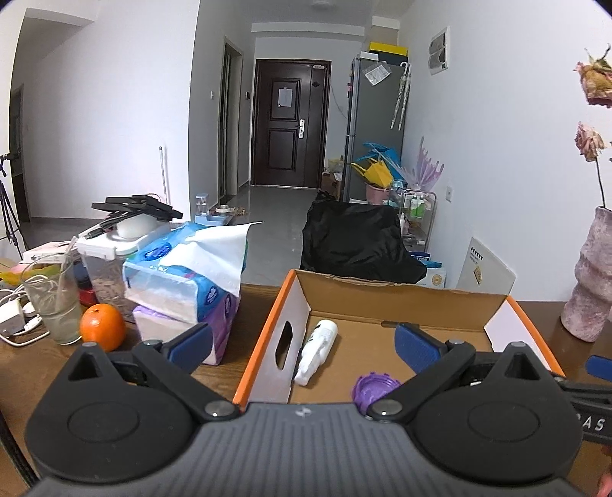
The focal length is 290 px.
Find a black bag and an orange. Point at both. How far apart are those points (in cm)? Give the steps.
Black bag: at (355, 240), depth ≈ 140.1 cm
Orange: at (103, 325), depth ≈ 27.1 cm
Offset across the image ≈ 51.5 cm
Depth offset = 140.1 - 27.1 = 113.0 cm
Total distance = sqrt(offset across the image^2 + depth offset^2) = sqrt(51.5^2 + 113.0^2) = 124.2 cm
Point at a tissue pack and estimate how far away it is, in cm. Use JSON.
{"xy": [177, 292], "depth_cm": 25.9}
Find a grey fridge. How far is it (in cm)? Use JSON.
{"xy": [370, 104], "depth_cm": 244.6}
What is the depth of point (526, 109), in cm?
77.4
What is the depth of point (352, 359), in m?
0.326
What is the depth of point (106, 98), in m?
1.979
